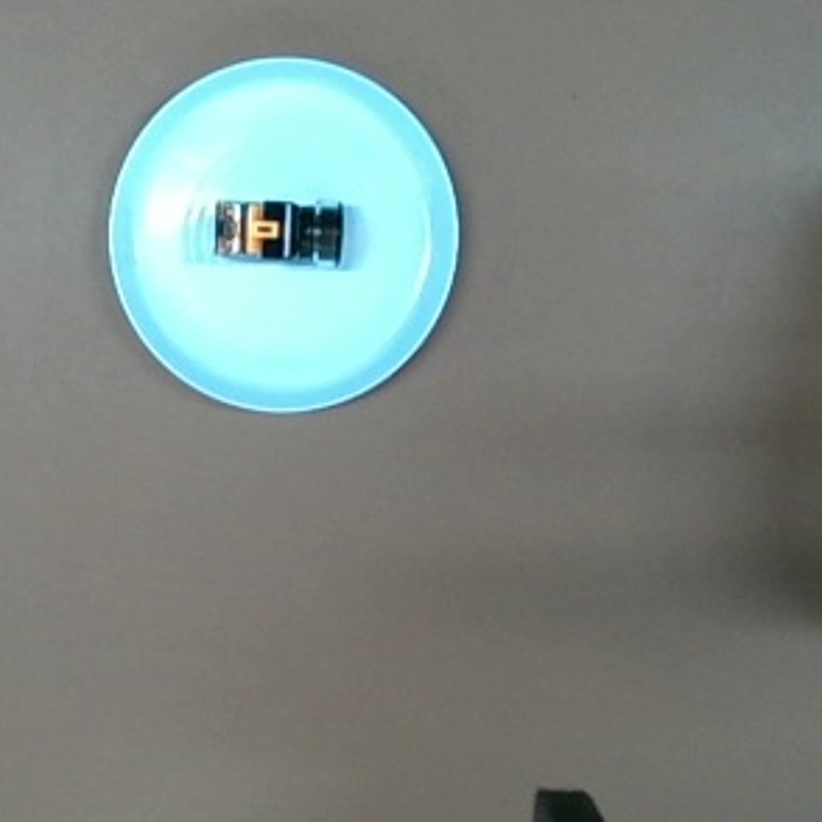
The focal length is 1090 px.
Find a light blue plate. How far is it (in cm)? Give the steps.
Position in the image: (264, 336)
Opposite edges: (283, 60), (283, 412)
Apparent span = 412 - 60 = 352 px
Physical span ~ 18.5 cm
Depth = focal length * physical span / apparent span = 1090 * 18.5 / 352 = 57.3 cm
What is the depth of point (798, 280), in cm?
58.3
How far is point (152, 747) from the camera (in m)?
0.64
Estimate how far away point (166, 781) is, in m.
0.64
